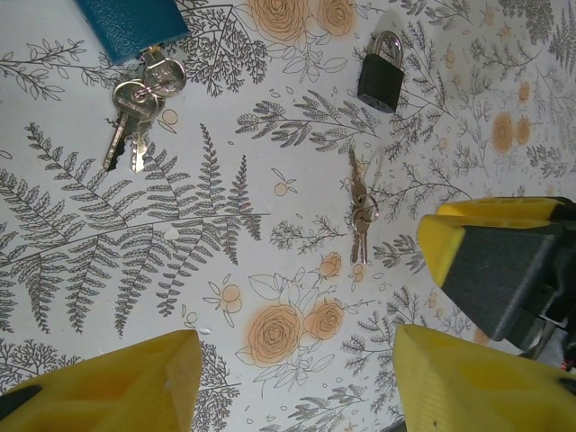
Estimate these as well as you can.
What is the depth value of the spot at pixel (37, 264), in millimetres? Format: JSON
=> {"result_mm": 148}
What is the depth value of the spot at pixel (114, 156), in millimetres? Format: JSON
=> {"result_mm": 159}
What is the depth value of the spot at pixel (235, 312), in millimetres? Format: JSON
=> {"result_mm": 203}
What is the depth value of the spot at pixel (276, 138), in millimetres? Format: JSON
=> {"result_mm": 204}
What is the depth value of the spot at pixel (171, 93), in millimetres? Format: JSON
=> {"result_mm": 169}
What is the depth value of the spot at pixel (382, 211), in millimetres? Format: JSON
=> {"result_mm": 260}
